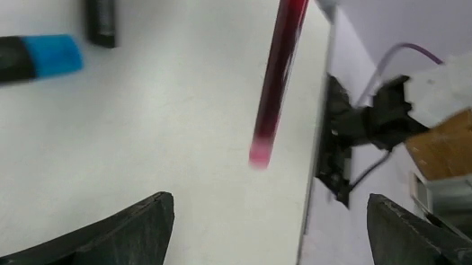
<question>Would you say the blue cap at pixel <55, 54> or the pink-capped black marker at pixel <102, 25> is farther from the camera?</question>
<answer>pink-capped black marker</answer>
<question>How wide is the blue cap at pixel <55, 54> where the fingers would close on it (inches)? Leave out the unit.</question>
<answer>1.2</answer>
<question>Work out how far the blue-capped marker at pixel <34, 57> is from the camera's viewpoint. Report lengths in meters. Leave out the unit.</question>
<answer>0.221</answer>
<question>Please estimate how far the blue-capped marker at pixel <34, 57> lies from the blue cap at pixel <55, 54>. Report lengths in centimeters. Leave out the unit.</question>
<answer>1.4</answer>
